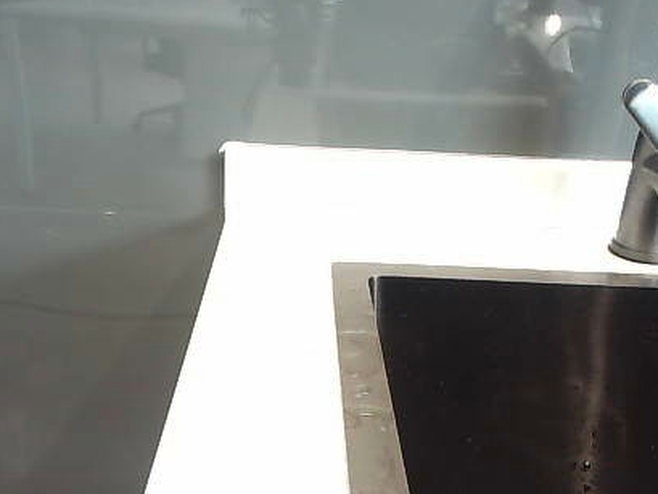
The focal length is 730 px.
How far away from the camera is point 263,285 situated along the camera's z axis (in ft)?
1.57

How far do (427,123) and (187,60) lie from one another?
0.675ft

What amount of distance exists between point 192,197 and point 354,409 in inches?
13.05

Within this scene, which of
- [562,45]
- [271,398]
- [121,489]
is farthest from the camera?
[121,489]

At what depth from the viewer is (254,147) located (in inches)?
24.34

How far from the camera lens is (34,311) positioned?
656 mm

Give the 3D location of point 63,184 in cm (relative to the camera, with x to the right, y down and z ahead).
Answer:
(-22.5, -5.3, 61.8)

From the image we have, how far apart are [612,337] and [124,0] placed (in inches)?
17.52

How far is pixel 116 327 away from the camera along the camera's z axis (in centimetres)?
66.6

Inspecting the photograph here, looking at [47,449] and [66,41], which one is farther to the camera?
[47,449]

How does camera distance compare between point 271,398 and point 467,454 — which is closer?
point 271,398

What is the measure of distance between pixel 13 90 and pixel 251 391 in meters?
0.37

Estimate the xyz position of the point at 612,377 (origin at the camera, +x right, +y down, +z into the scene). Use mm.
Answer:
(204, 94, 531)

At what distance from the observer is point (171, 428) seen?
0.33 m

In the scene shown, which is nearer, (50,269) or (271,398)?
(271,398)

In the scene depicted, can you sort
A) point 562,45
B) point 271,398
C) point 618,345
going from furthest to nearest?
1. point 562,45
2. point 618,345
3. point 271,398

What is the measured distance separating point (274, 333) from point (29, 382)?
36.9 centimetres

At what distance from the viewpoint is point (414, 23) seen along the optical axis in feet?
1.95

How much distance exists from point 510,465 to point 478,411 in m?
0.06

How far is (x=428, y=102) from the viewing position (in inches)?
24.32

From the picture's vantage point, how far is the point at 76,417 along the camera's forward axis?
0.70 meters

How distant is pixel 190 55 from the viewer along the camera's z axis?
59.1 centimetres

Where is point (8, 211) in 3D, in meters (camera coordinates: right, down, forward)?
(-0.274, -0.030, 0.623)
